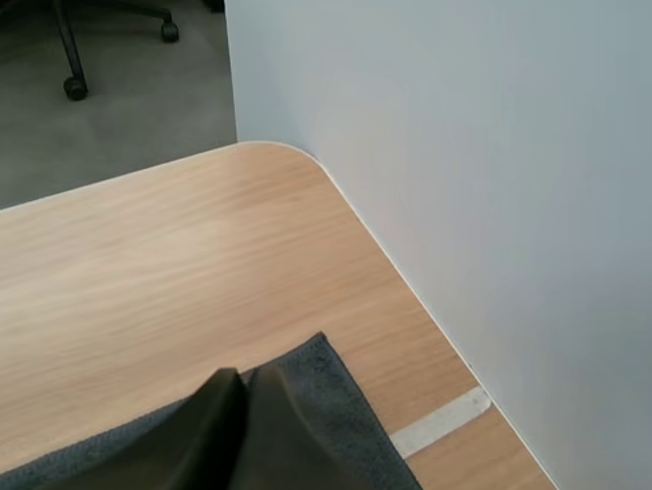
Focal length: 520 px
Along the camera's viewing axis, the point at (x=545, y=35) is 15.7 centimetres out.
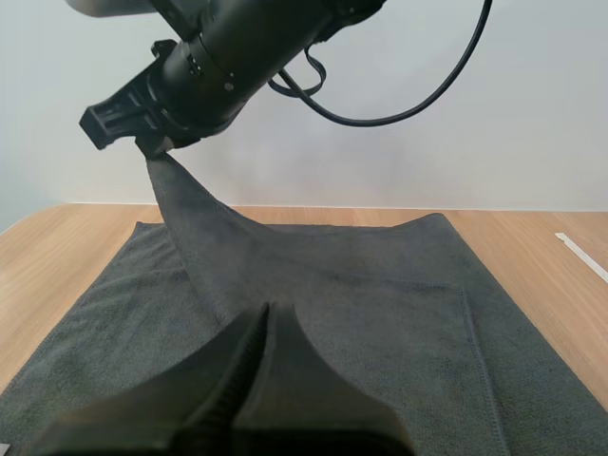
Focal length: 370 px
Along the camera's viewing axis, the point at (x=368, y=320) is 30.7 centimetres out.
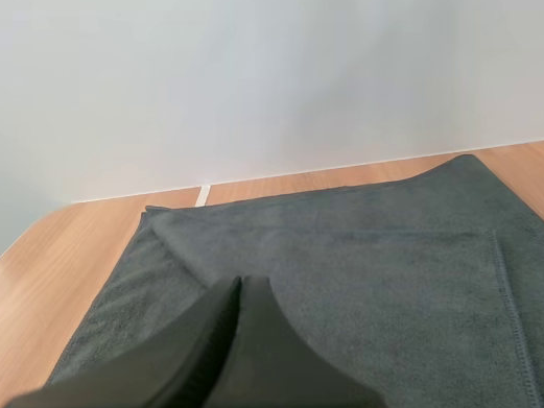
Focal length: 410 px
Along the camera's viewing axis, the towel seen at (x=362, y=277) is 31.6 centimetres out.
